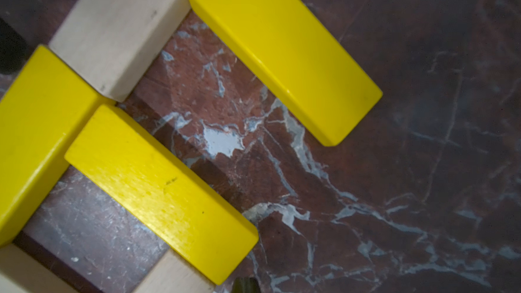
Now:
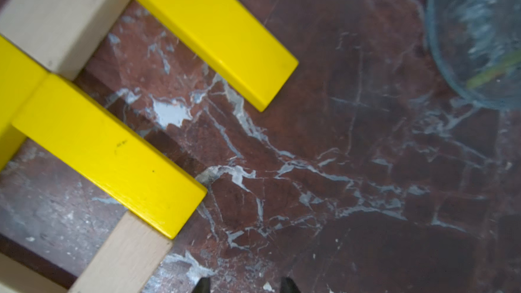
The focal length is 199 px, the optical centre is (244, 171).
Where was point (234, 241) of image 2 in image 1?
[277, 286]
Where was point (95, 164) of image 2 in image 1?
[142, 199]
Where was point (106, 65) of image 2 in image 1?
[157, 85]
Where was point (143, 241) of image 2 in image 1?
[184, 282]
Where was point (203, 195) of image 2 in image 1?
[255, 241]
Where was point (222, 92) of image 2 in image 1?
[281, 120]
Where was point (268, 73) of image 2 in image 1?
[343, 106]
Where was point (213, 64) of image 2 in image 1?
[277, 93]
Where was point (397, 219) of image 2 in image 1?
[478, 284]
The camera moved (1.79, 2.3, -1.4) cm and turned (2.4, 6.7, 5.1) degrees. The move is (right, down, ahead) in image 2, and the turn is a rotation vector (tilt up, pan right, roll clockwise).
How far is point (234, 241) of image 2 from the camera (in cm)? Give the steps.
Same point in image 1: (277, 286)
Lens distortion: small, but non-square pixels can throw off triangulation
Depth ≈ 12.6 cm
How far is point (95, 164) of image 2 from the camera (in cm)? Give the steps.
Same point in image 1: (142, 199)
Lens distortion: small
Corrected for the turn = (142, 199) rotated by (-2.4, -6.7, -5.1) degrees = (113, 221)
Shift in y = 221 − 164 = 57 px
Pixels from centre = 221 − 171 = 50 px
Depth = (focal length × move down − pixels from centre × move ahead) / shift = (199 × 2.3 − 50 × (-1.4)) / 57 = (457.7 − (-70)) / 57 = 527.7 / 57 = 9.3 cm
